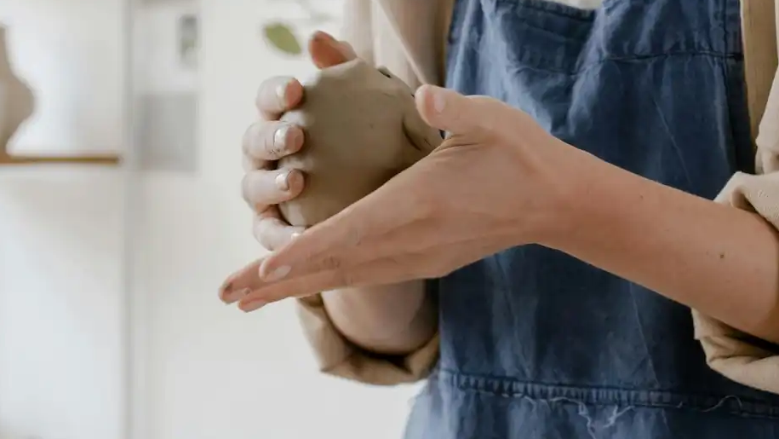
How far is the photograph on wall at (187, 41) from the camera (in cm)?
246.9
